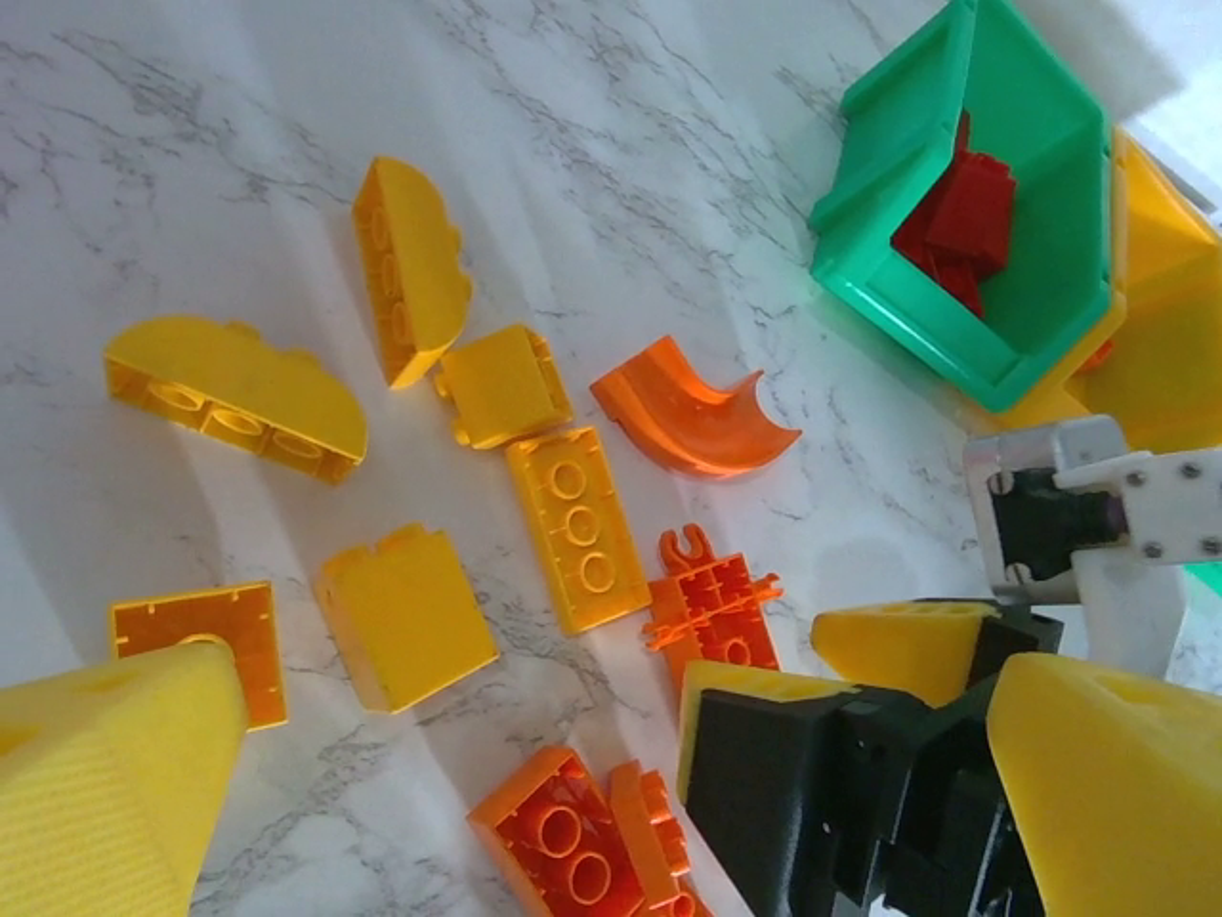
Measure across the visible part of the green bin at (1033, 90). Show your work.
Physical size ≈ 17.3 cm
Edges: (855, 83), (1094, 322)
Size in the image = √((1094 − 855)² + (322 − 83)²) = 338 px
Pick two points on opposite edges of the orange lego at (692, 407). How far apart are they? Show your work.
Physical size ≈ 5.7 cm
Edges: (653, 346), (736, 474)
Size in the image = √((736 − 653)² + (474 − 346)²) = 153 px
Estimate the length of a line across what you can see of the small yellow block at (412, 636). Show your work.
Physical size ≈ 4.0 cm
Edges: (374, 549), (436, 691)
Size in the image = √((436 − 374)² + (691 − 549)²) = 155 px
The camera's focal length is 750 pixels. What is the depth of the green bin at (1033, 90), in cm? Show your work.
Depth = focal length × physical size ÷ size in the image = 750 × 17.3 ÷ 338 = 38.4 cm
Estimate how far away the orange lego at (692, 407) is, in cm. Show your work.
Depth = focal length × physical size ÷ size in the image = 750 × 5.7 ÷ 153 = 27.9 cm
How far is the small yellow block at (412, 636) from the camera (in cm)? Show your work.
Depth = focal length × physical size ÷ size in the image = 750 × 4.0 ÷ 155 = 19.4 cm
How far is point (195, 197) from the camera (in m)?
0.222
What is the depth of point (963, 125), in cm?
40.4
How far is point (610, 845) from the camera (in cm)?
21.4
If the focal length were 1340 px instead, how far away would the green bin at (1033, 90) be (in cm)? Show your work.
Depth = focal length × physical size ÷ size in the image = 1340 × 17.3 ÷ 338 = 68.6 cm
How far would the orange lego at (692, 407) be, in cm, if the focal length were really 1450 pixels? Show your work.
Depth = focal length × physical size ÷ size in the image = 1450 × 5.7 ÷ 153 = 54.0 cm
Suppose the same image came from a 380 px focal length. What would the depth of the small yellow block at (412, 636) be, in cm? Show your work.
Depth = focal length × physical size ÷ size in the image = 380 × 4.0 ÷ 155 = 9.8 cm
